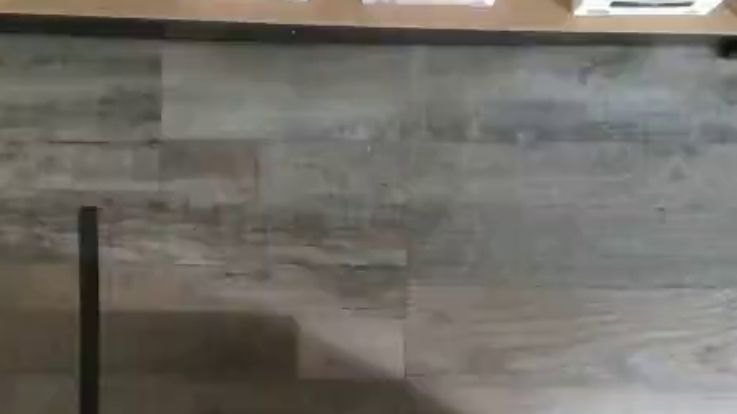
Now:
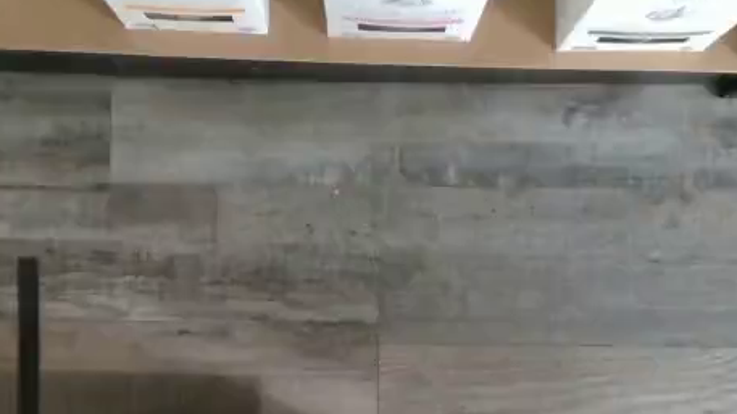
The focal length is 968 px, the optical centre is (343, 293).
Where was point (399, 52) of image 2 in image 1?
[427, 16]
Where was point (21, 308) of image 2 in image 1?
[82, 253]
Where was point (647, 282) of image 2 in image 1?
[654, 229]
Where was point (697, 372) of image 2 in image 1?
[699, 312]
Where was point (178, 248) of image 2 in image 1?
[223, 199]
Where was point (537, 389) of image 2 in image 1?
[552, 326]
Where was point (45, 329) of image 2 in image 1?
[104, 272]
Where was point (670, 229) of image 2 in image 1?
[675, 180]
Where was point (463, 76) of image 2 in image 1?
[486, 39]
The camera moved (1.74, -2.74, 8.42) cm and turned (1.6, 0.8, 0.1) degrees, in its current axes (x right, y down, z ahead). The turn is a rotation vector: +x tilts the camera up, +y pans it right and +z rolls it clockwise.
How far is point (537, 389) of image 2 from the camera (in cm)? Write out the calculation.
Same point in image 1: (552, 326)
Lens distortion: small
Without the rotation = (552, 326) rotated by (-1.6, -0.8, -0.1) degrees = (538, 353)
Shift in y = 353 − 389 = -36 px
Pixels from centre = 353 − 293 = 60 px
Depth = (focal length × move down − pixels from centre × move ahead) ÷ shift = (968 × (-2.74) − 60 × 8.42) ÷ (-36) = (-2652.32 − 505.2) ÷ (-36) = -3157.52 ÷ (-36) = 87.7 cm
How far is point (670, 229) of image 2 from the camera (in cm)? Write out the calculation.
Same point in image 1: (675, 180)
Lens distortion: small
Without the rotation = (675, 180) rotated by (-1.6, -0.8, -0.1) degrees = (659, 207)
Shift in y = 207 − 229 = -22 px
Pixels from centre = 207 − 293 = -86 px
Depth = (focal length × move down − pixels from centre × move ahead) ÷ shift = (968 × (-2.74) − (-86) × 8.42) ÷ (-22) = (-2652.32 − (-724.12)) ÷ (-22) = -1928.2 ÷ (-22) = 87.6 cm
